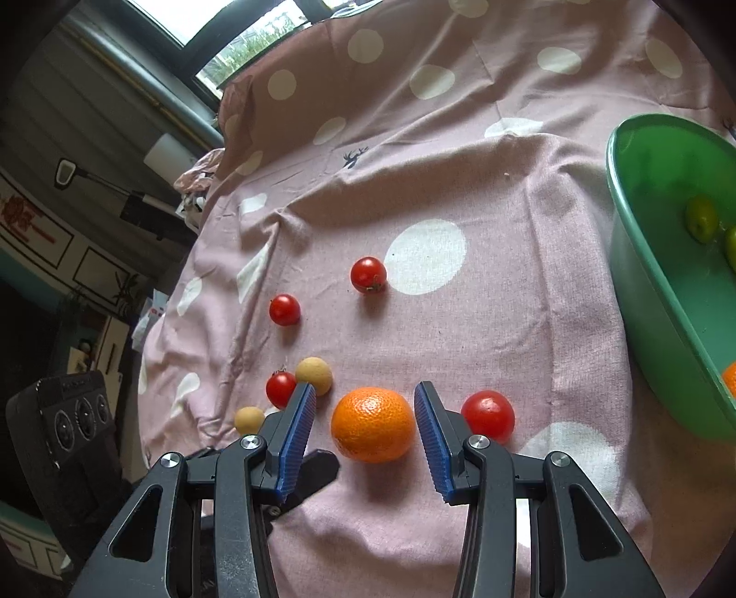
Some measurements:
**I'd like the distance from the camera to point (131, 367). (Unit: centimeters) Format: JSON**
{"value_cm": 148.9}

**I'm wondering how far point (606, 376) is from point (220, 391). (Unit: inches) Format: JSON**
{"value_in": 10.7}

